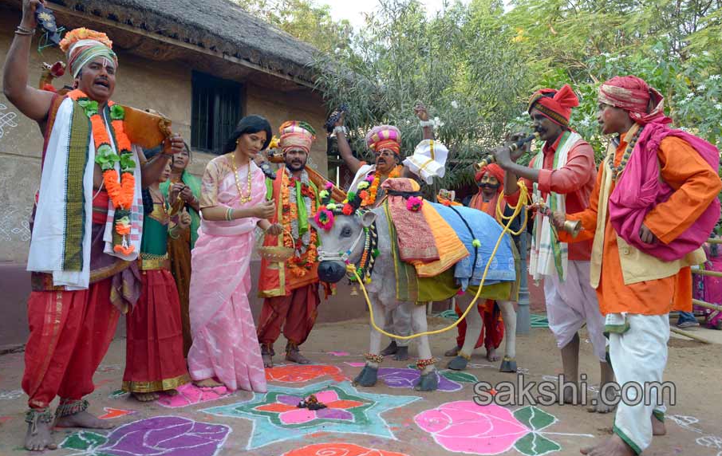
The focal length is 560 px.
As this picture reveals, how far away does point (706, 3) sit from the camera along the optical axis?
1450 cm

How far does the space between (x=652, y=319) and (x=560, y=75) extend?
5.54 meters

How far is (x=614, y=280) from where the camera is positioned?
337cm

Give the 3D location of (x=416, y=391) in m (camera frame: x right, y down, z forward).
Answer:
(0.46, 1.37, 4.67)

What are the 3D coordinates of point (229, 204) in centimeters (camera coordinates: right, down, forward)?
(-109, -19, 460)

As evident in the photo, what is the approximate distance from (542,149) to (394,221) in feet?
4.48

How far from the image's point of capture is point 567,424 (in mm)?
3922

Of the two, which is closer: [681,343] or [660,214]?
[660,214]

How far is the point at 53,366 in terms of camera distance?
327 cm

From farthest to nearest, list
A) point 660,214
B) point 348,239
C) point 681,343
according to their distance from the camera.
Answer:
point 681,343 > point 348,239 > point 660,214

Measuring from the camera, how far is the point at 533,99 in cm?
455

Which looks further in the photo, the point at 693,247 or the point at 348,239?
the point at 348,239

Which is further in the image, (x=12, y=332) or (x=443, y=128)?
(x=443, y=128)

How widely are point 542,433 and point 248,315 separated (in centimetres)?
245

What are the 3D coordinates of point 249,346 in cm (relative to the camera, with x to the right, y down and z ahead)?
(-93, 99, 465)

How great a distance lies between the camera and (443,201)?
617 cm

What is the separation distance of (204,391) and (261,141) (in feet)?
6.91

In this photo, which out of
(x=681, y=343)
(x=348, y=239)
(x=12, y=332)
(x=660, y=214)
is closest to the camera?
(x=660, y=214)

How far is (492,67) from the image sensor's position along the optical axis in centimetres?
914

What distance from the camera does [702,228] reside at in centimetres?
323

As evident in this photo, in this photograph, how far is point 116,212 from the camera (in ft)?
11.5

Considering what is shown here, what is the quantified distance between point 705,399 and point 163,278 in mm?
4680

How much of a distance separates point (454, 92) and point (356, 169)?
3111 mm
